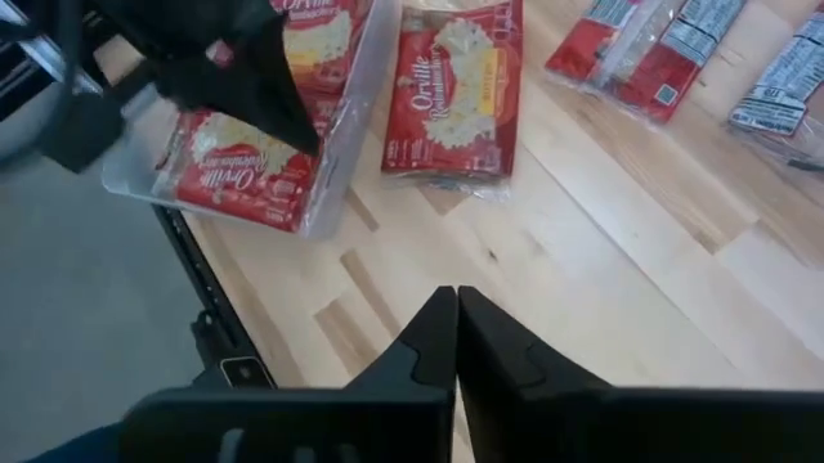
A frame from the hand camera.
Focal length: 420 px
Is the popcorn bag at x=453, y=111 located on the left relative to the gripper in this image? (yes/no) no
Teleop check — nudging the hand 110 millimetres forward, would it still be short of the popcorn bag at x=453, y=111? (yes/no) yes
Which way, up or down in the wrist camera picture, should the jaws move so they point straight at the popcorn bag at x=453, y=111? up
